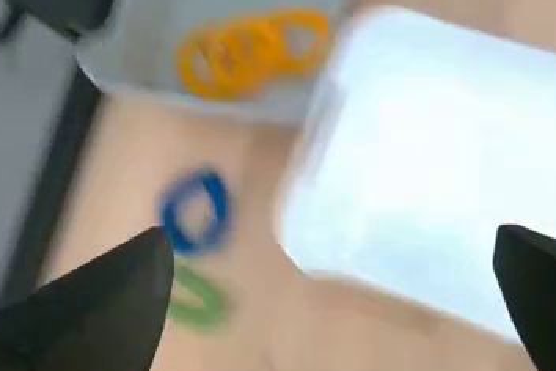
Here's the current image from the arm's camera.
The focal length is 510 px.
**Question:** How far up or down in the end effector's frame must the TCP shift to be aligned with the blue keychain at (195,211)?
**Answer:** down by 9.0 centimetres

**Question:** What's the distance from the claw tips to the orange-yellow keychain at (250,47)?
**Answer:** approximately 24.5 centimetres

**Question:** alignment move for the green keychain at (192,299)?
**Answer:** left by 6.7 centimetres, down by 13.7 centimetres

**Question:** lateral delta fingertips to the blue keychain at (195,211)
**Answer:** left by 6.7 centimetres

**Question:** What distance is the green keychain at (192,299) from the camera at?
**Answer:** approximately 31.7 centimetres

